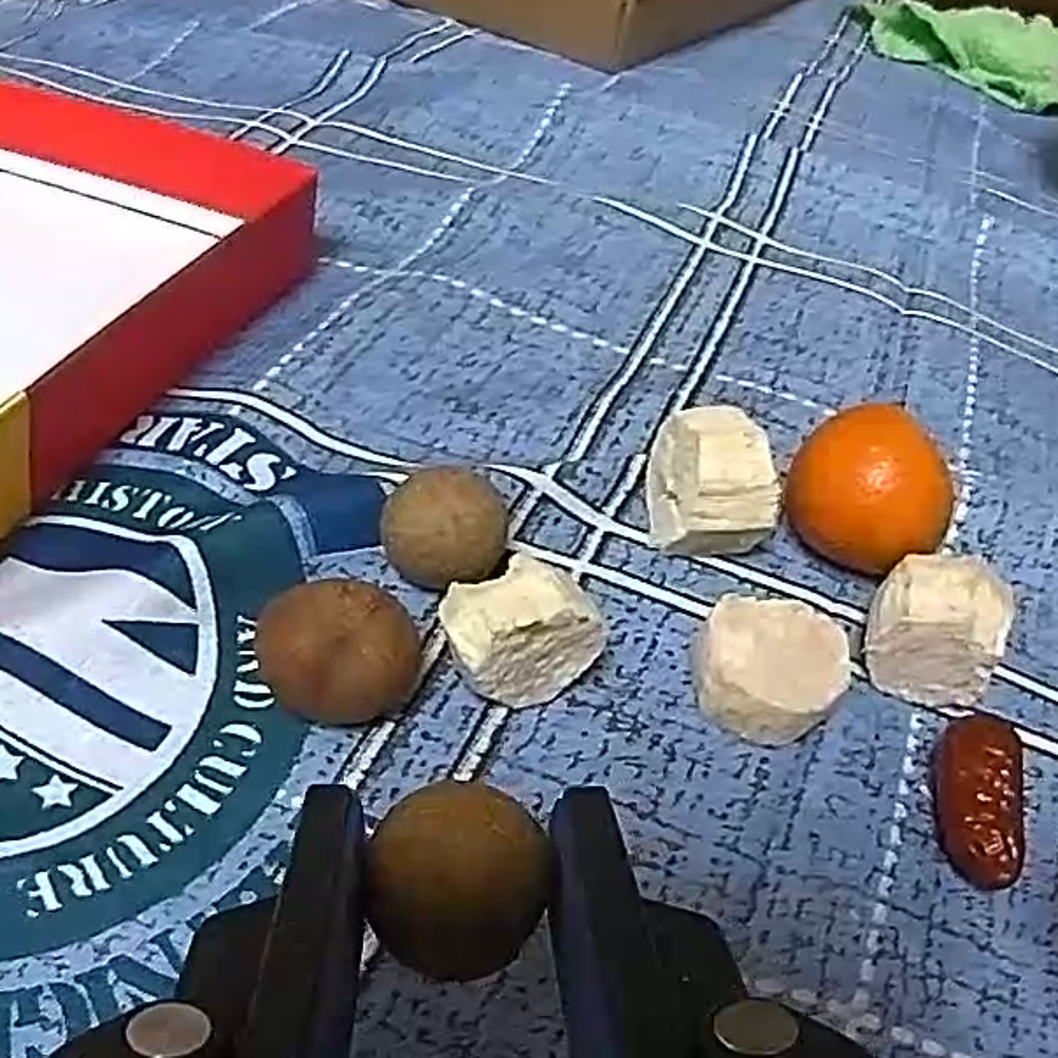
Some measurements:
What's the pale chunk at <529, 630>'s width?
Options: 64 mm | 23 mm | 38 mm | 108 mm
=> 23 mm
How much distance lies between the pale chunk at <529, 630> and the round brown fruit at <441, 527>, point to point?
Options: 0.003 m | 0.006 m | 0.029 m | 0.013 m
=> 0.029 m
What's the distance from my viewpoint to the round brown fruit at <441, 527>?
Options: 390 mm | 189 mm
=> 189 mm
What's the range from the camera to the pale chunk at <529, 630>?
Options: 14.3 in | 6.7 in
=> 6.7 in
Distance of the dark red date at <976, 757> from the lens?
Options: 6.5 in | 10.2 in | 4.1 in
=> 6.5 in
